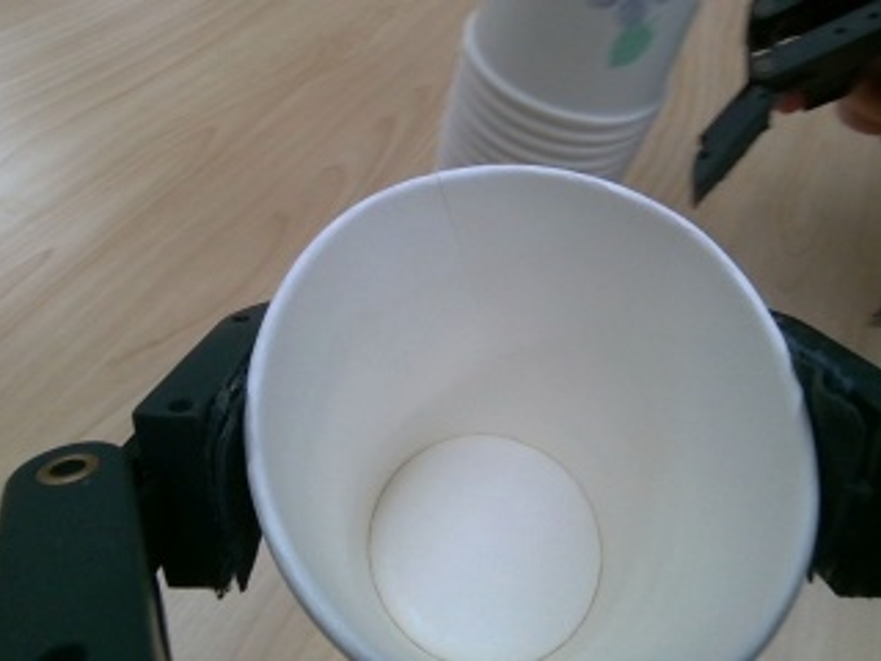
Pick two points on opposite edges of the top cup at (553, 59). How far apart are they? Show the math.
Real size ≈ 5.8 cm
Opposite edges: (483, 59), (673, 59)
Size in the image = 673 − 483 = 190 px
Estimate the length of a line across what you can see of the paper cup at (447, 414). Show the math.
Real size ≈ 7.0 cm
Opposite edges: (248, 417), (802, 410)
Size in the image = √((802 − 248)² + (417 − 410)²) = 554 px
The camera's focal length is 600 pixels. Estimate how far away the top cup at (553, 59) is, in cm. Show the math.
Depth = focal length × real size ÷ size in the image = 600 × 5.8 ÷ 190 = 18.3 cm
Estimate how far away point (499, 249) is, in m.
0.10
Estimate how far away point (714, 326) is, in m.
0.09
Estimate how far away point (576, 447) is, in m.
0.13
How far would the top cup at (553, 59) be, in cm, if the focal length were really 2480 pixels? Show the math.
Depth = focal length × real size ÷ size in the image = 2480 × 5.8 ÷ 190 = 75.7 cm
